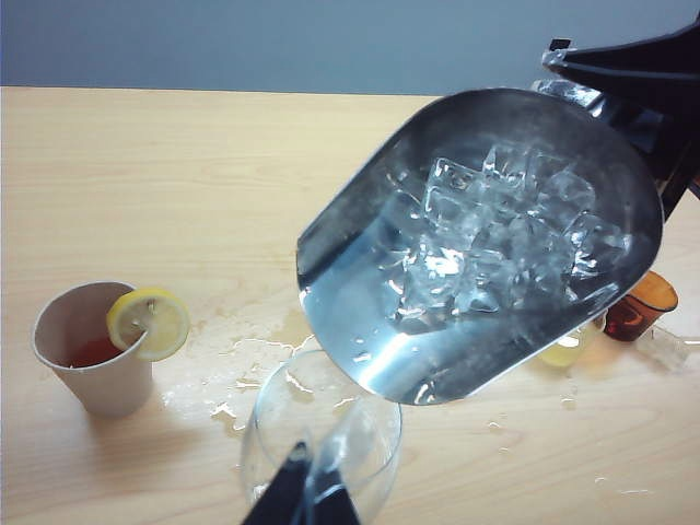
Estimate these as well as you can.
The straight-line distance between the surface at 594,296 and the surface at 675,41 is 14.5 cm.
Along the camera's viewing axis, the surface at 436,196 is 23.4 cm out.
Relative to the camera, the surface at 189,365 is deeper than the surface at 675,41 by 17.9 cm.
The camera is separated from the surface at 594,296 by 21.9 cm.
The depth of the surface at 31,388 is 39.6 cm.
The picture puts the surface at 537,465 at a depth of 42.3 cm.
The estimated distance from the surface at 31,388 to the surface at 436,196 is 36.3 cm.
As far as I can tell, the surface at 163,138 is 64.0 cm from the camera.
